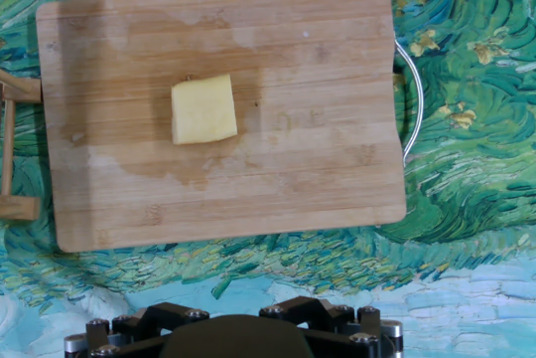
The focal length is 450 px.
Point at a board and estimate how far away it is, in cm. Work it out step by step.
Pixel: (306, 174)
Endpoints: (47, 128), (392, 97)
Size in pixels = √((392 - 47)² + (128 - 97)²) = 346 px
Real size ≈ 33.3 cm
Depth = focal length · real size / size in pixels = 450 · 33.3 / 346 = 43.3 cm
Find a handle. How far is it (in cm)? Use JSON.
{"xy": [398, 46], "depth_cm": 44.5}
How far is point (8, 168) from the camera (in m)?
0.436
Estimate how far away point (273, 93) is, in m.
0.433
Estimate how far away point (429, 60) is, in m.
0.451
